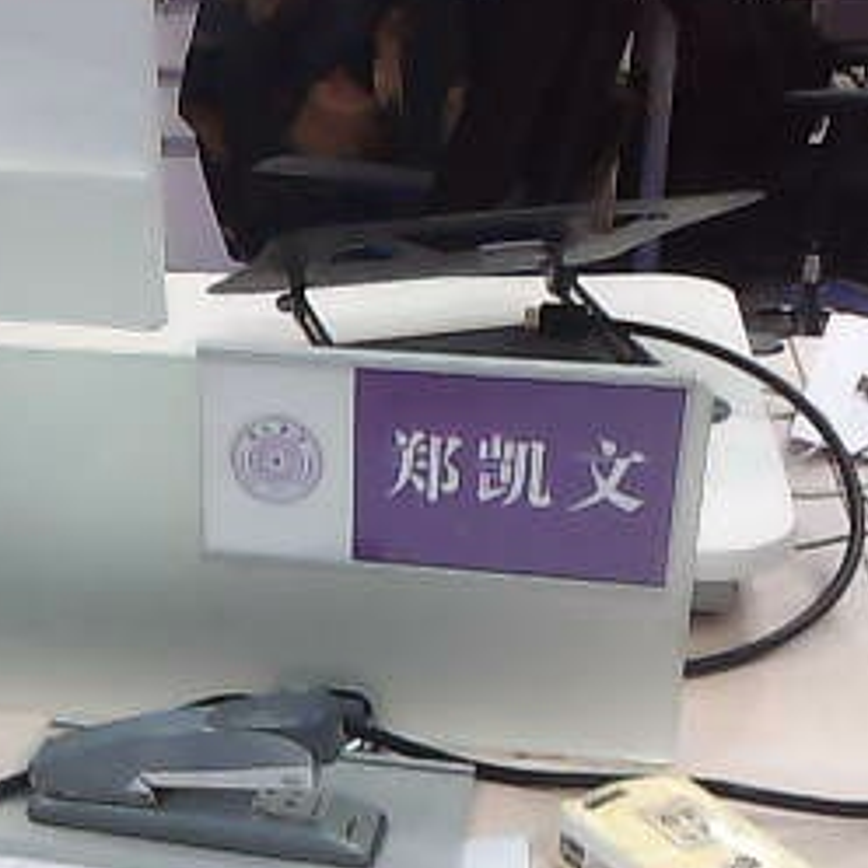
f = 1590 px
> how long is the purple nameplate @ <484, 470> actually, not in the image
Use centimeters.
11.7
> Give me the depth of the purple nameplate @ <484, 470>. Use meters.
0.593
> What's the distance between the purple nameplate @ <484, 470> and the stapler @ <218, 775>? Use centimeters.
15.0
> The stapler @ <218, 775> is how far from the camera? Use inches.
23.0
